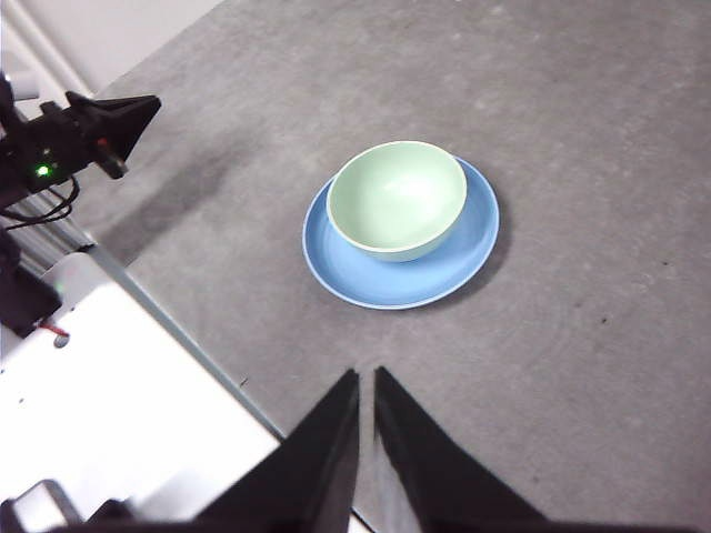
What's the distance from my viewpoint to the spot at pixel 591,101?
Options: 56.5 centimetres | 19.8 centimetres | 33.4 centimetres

56.5 centimetres

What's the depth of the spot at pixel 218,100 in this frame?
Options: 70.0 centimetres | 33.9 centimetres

70.0 centimetres

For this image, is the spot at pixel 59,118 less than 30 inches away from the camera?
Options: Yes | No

Yes

